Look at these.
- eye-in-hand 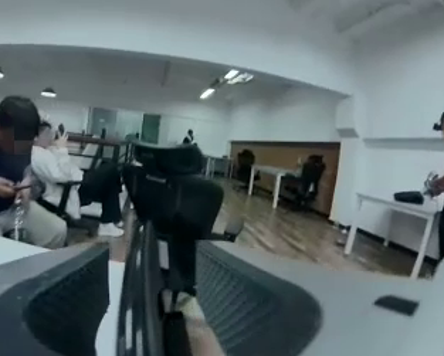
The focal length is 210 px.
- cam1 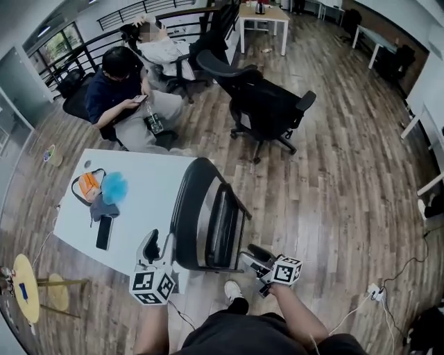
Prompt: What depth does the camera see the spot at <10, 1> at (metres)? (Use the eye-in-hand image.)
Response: 1.40 m.

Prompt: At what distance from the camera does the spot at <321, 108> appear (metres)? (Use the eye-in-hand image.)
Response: 4.46 m.

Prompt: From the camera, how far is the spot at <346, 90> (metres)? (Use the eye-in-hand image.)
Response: 3.45 m.

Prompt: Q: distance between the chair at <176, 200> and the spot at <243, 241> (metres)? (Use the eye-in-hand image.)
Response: 2.08 m.

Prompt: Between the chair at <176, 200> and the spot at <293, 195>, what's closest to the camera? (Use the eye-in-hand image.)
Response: The chair at <176, 200>.

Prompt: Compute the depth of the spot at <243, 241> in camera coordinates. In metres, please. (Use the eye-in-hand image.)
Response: 2.83 m.

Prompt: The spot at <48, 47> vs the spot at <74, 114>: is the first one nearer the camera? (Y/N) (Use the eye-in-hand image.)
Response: Y.

